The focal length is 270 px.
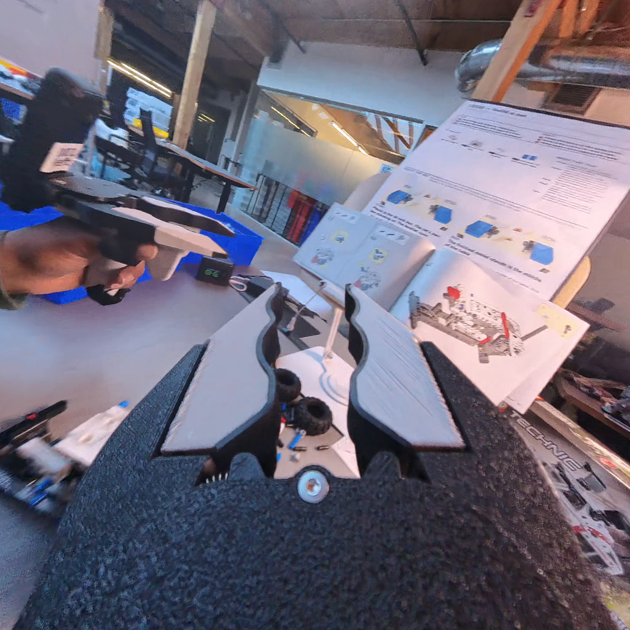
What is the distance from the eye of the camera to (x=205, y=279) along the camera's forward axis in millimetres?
634

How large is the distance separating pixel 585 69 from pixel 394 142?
7.898 ft

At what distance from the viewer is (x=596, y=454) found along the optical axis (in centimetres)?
32.6

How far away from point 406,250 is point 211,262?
43.7 cm

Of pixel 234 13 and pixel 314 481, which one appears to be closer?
pixel 314 481

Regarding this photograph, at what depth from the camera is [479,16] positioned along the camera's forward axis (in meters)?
3.065

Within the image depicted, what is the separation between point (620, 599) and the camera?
0.279 m

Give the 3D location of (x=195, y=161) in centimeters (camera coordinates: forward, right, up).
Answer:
(301.1, -133.1, 170.9)

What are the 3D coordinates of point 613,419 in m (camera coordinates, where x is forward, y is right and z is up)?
(1.177, 1.315, -0.462)

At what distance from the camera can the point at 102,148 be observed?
2.004 m

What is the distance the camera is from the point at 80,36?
1650mm

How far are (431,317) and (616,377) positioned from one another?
8.531 ft

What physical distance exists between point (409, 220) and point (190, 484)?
432 mm

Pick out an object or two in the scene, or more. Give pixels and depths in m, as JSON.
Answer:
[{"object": "booklet", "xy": [363, 260], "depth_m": 0.406}]

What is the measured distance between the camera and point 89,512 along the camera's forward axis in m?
0.052

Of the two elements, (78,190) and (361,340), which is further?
(78,190)

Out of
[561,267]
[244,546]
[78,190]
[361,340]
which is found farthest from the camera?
[561,267]

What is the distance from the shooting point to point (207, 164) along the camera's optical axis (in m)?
3.450
